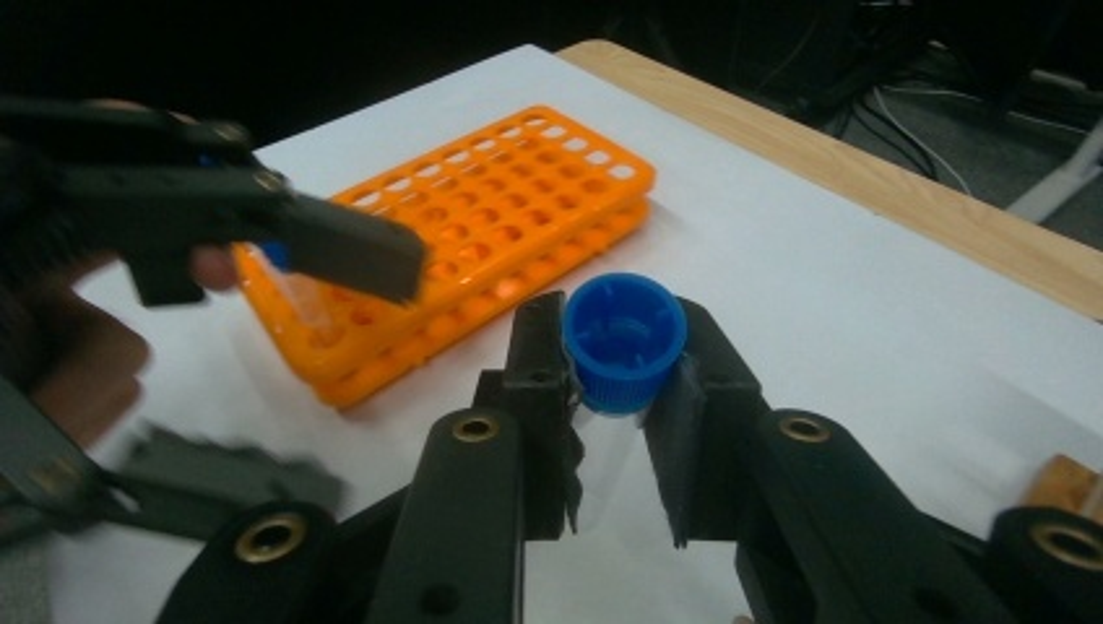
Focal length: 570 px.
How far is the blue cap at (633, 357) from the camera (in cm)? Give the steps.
Real size ≈ 2.2 cm
Edge pixels: (606, 274), (649, 405)
Size in the image = √((649 - 606)² + (405 - 274)²) = 138 px
Distance = focal length · real size / size in the image = 570 · 2.2 / 138 = 9.1 cm
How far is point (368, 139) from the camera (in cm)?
49.3
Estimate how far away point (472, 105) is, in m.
0.524
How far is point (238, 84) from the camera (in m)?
0.881
